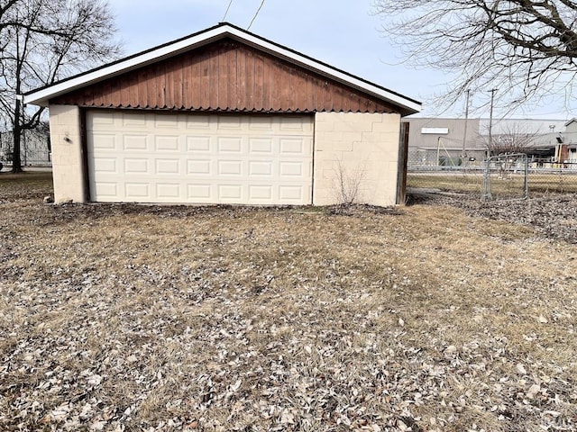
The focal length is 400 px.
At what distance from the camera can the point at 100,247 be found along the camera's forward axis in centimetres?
594

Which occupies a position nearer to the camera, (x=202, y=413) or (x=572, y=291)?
(x=202, y=413)

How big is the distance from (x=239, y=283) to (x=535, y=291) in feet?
10.7

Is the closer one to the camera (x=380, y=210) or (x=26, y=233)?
(x=26, y=233)

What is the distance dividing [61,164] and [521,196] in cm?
1310

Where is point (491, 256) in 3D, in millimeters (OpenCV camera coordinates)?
(2921, 576, 5801)

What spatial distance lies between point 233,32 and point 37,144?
39.1 metres

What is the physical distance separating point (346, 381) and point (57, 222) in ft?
22.0

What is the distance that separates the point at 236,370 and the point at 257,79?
24.8ft

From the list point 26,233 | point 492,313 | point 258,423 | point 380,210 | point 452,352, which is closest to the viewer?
point 258,423

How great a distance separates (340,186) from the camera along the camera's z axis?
9703 millimetres

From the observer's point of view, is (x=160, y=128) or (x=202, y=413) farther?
(x=160, y=128)

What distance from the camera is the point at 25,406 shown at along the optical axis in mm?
2467

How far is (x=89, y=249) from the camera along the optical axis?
584 centimetres

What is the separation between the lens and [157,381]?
277 centimetres

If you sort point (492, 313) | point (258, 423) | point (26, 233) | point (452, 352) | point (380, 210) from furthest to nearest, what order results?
point (380, 210), point (26, 233), point (492, 313), point (452, 352), point (258, 423)

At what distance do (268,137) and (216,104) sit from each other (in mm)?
1392

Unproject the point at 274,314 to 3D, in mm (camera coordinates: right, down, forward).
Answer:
(-132, 932, 3811)

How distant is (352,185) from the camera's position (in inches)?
383

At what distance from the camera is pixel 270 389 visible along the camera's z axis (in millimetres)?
2682

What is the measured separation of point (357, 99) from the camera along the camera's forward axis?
367 inches

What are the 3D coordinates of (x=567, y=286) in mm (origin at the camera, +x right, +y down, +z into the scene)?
(3156, 800, 4566)

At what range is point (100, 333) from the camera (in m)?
3.42
